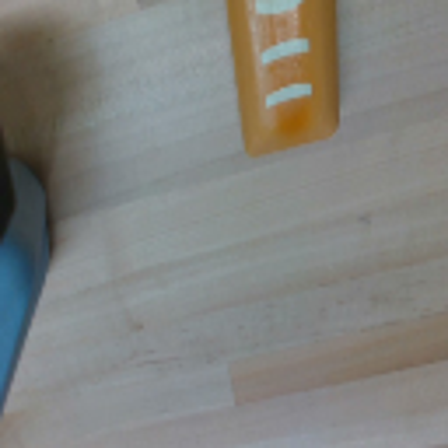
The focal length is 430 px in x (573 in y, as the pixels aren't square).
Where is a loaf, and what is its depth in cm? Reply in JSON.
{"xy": [285, 71], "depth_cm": 18.7}
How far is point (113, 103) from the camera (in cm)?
21.9
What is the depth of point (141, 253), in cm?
25.9
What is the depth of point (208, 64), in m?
0.21
